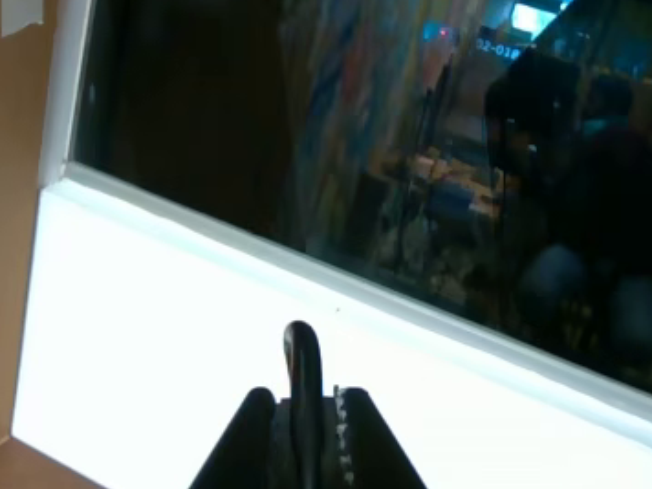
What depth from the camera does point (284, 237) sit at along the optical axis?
628mm

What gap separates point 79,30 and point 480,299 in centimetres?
49.0

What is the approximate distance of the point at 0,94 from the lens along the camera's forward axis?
0.55 m

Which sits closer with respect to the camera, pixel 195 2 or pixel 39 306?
pixel 195 2

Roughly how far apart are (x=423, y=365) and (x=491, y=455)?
0.11 m

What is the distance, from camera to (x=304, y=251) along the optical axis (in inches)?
24.68

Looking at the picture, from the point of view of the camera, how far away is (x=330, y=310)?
0.60 metres

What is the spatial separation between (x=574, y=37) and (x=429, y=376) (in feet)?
1.09

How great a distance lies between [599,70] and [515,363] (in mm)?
277

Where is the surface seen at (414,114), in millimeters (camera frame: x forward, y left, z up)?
(553, -83, 122)

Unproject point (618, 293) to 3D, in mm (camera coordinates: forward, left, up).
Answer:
(557, -269, -45)

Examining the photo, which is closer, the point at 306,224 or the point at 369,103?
the point at 369,103

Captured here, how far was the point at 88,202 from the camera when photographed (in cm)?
64.5

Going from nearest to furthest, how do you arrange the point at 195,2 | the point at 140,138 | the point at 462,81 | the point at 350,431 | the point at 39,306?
1. the point at 350,431
2. the point at 462,81
3. the point at 195,2
4. the point at 140,138
5. the point at 39,306

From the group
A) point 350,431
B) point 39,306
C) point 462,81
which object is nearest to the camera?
point 350,431

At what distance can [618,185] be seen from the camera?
1.733ft

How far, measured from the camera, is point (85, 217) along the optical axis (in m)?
0.65

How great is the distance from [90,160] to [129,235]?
0.10 meters

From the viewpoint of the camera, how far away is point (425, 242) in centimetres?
58.9

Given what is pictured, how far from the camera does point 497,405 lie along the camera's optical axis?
0.57 metres

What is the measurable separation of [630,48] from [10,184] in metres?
0.60

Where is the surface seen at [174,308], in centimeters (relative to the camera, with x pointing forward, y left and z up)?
(64.8, 16.5, -6.9)

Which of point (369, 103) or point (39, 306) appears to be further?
point (39, 306)
